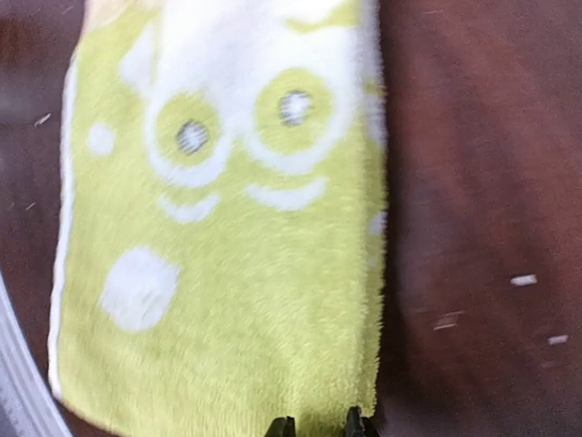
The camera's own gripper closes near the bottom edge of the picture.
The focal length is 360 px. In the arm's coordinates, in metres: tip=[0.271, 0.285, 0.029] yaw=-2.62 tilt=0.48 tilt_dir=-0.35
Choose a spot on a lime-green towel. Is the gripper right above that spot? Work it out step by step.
Lime-green towel: pixel (216, 305)
Where the gripper would land: (322, 430)
Gap right in the picture ≈ -0.035 m
Gap up in the picture ≈ 0.034 m
Picture right, in the arm's axes = (cos(yaw), sin(yaw)) = (cos(-2.62), sin(-2.62)) = (-0.867, -0.498)
Picture up, in the arm's axes = (-sin(yaw), cos(yaw)) = (0.498, -0.867)
Move = gap right · picture right + gap up · picture up = -0.035 · (-0.867, -0.498) + 0.034 · (0.498, -0.867) = (0.047, -0.012) m
New position = tip + move = (0.271, 0.285) + (0.047, -0.012) = (0.318, 0.273) m
Distance to move = √(0.047² + (-0.012)²) = 0.049 m
Lined up (within 0.02 m)? 0.049 ≥ 0.02, so no
